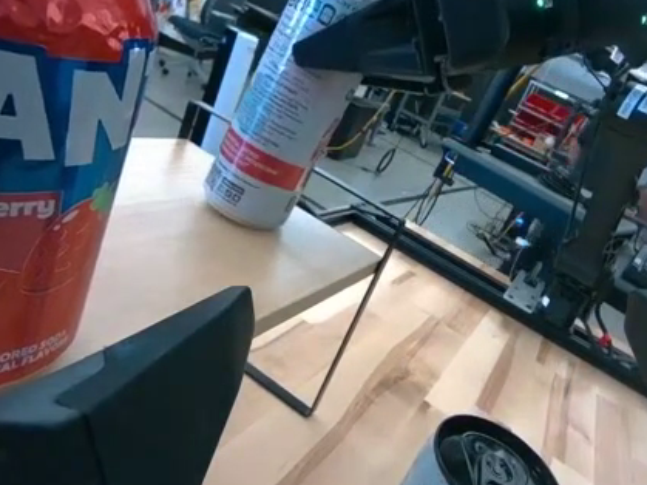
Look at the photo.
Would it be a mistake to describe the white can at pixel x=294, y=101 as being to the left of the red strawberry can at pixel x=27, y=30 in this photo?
yes

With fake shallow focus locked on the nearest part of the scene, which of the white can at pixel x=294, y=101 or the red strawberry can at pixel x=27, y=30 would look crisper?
the red strawberry can

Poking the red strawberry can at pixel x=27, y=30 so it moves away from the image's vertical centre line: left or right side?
right

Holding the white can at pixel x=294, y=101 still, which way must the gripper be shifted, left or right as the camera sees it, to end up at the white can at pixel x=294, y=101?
left

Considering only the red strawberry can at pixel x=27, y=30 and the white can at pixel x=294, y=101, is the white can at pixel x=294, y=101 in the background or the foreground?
the background

